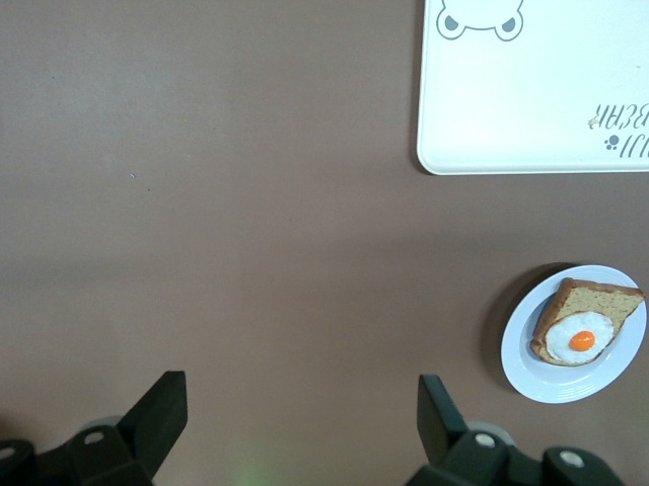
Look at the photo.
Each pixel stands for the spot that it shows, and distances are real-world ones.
line length the spot at (594, 250) to the spot at (54, 373): 758 mm
closest to lens, the spot at (594, 250) or the spot at (162, 136): The spot at (162, 136)
the spot at (54, 373) depth: 511 mm
distance from camera to the spot at (250, 329): 527 mm
